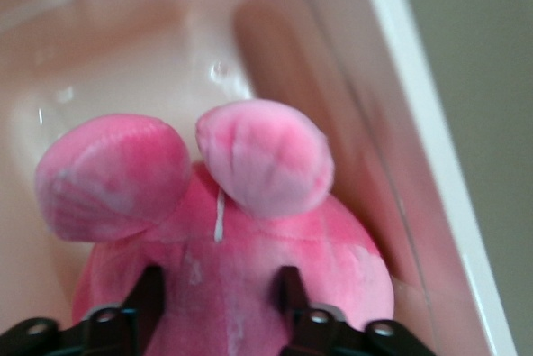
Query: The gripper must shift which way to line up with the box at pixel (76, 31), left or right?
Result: Left.
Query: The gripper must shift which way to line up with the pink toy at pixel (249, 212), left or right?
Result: Right.
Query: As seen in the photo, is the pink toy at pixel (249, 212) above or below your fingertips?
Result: Above.
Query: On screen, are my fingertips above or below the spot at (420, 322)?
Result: Above.
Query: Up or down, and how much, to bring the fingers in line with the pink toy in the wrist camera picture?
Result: Up: 3.6 cm.
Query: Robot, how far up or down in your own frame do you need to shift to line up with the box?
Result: Up: 13.4 cm.
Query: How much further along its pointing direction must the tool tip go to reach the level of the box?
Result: Around 7.8 cm.
